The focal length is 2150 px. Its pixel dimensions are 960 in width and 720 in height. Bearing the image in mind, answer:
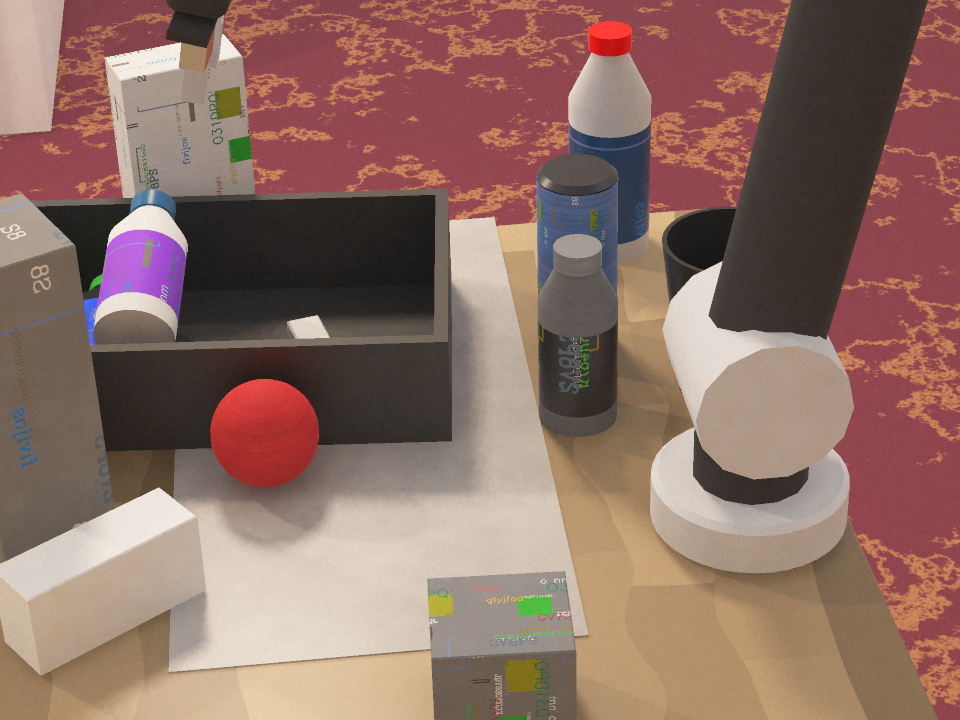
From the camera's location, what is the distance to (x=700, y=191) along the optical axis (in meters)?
3.060

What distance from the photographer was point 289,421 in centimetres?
129.4

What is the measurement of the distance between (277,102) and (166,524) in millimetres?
2190

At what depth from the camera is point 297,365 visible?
52.53 inches

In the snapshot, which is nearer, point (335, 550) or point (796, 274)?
point (796, 274)

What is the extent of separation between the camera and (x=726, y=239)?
1.399 m

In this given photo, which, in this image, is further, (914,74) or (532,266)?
(914,74)

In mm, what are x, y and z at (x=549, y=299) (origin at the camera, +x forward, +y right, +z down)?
(1327, 43, -37)

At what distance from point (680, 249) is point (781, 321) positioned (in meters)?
0.215

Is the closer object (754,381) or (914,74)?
(754,381)

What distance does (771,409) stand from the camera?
3.912 feet

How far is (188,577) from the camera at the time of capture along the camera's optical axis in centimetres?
123.1

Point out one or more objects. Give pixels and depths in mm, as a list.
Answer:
- ball [264, 433]: 1288 mm

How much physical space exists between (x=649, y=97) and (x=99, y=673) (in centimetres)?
58.2

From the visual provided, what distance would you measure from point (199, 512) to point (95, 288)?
0.214 metres

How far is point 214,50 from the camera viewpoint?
3.602ft

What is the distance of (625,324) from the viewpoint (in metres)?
1.482

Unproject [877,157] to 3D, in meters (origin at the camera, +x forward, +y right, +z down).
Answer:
(1.145, 0.212, -0.108)
